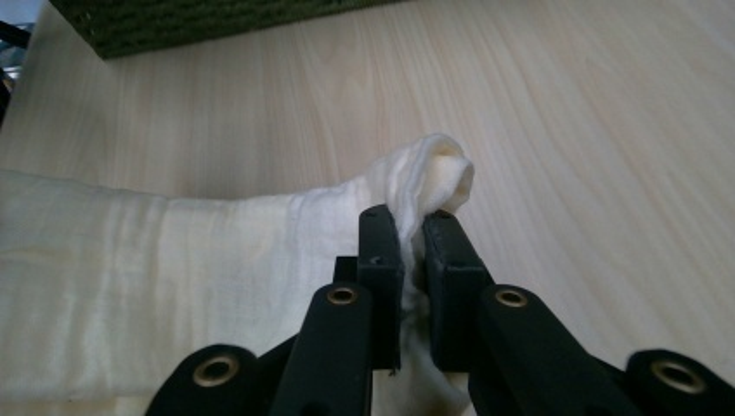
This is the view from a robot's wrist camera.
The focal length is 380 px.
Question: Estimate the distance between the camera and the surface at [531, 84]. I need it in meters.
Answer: 0.256

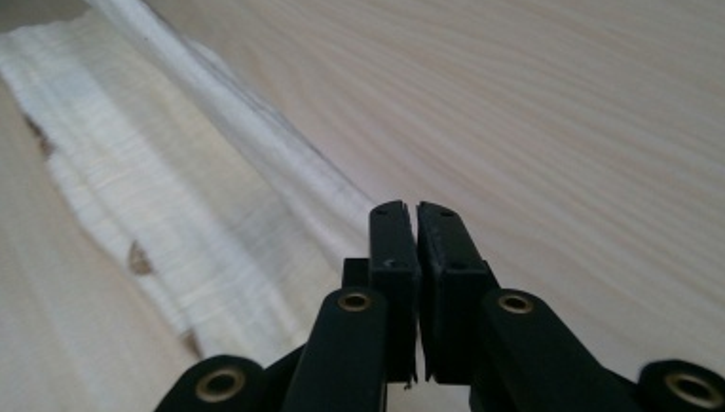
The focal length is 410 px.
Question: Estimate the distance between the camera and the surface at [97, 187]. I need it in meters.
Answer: 0.194

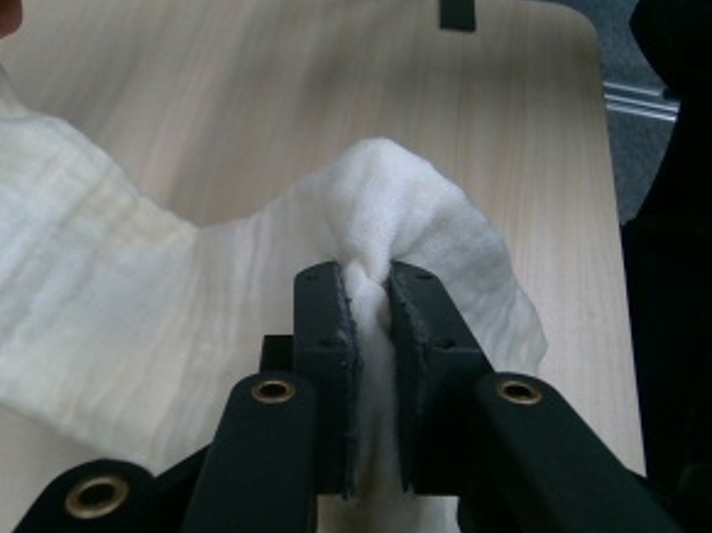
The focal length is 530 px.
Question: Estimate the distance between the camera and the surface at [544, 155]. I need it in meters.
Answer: 0.279

